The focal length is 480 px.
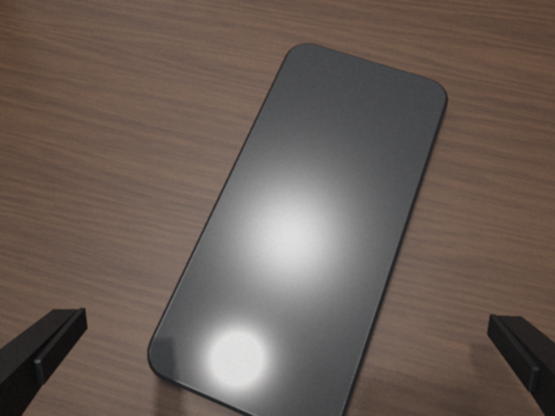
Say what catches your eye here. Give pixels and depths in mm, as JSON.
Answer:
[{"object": "phone", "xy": [302, 239], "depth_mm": 185}]

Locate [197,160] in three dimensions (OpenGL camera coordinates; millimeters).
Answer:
(-35, 20, -208)

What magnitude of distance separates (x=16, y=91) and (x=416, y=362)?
0.211 metres

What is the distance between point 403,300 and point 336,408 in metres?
0.047

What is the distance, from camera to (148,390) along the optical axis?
177mm

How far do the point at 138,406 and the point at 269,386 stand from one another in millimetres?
49

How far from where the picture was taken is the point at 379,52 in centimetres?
22.2

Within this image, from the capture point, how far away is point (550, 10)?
0.737 ft

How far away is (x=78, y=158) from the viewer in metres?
0.212

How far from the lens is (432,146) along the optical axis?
196mm

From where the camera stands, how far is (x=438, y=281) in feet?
0.604

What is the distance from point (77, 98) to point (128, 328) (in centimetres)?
10.9

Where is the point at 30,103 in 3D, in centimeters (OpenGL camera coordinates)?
(-11.3, 4.8, -22.3)

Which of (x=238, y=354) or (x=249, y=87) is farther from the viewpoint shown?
(x=249, y=87)

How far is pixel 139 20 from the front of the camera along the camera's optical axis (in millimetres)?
236

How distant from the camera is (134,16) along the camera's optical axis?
9.34 inches
